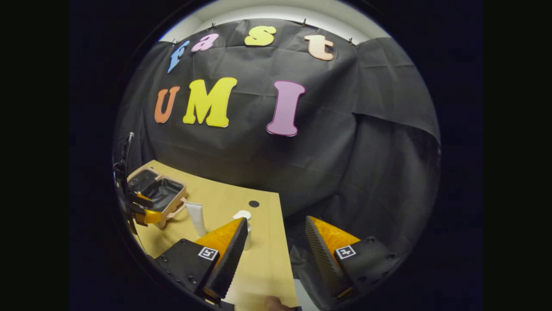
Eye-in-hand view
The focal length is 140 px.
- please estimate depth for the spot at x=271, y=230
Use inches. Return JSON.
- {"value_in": 19.3}
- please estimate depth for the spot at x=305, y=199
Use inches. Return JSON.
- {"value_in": 33.4}
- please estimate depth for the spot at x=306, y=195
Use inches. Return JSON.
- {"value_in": 33.1}
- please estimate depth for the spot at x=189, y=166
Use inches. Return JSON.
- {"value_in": 29.7}
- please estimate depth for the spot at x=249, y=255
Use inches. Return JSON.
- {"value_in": 13.5}
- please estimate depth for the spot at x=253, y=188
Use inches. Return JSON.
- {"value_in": 31.7}
